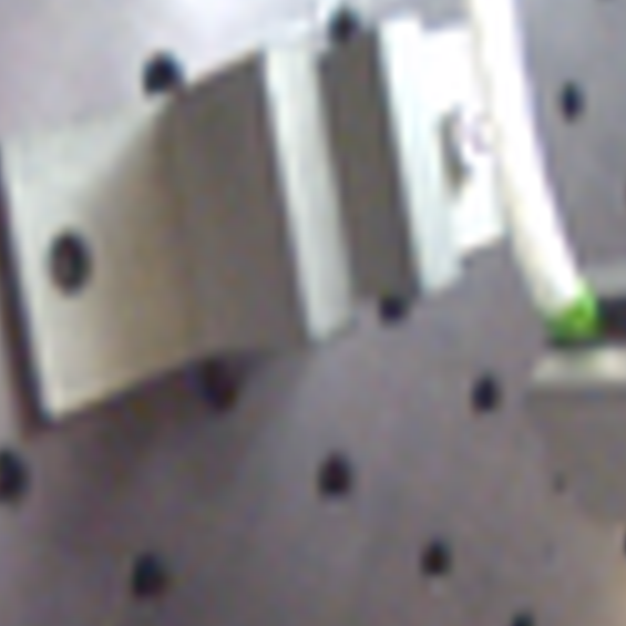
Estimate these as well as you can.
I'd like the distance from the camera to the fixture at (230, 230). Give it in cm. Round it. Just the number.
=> 15
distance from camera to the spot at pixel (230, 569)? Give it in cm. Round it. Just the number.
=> 16
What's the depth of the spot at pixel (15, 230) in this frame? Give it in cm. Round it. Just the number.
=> 14
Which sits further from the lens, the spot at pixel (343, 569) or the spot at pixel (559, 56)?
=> spot at pixel (559, 56)
